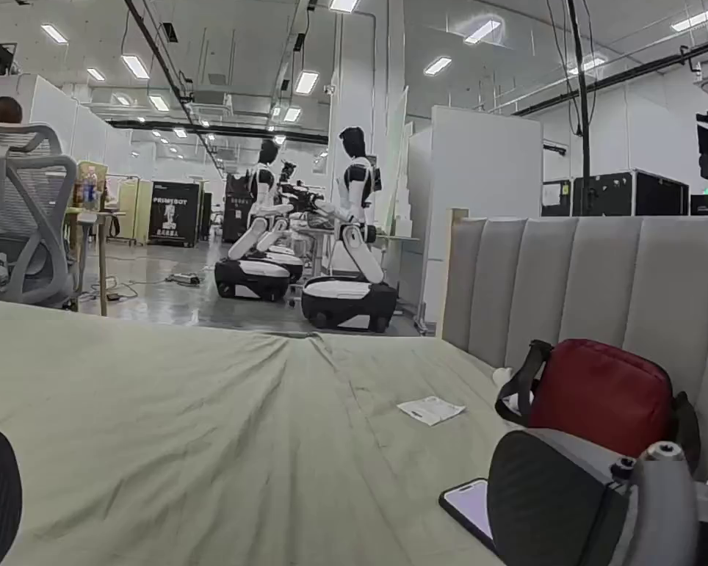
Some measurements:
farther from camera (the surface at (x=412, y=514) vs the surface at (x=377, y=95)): surface at (x=377, y=95)
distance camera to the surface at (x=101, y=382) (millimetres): 601
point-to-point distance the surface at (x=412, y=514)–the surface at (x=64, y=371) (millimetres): 604
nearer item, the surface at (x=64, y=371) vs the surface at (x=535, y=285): surface at (x=64, y=371)
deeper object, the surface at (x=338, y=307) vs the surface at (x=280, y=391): surface at (x=338, y=307)
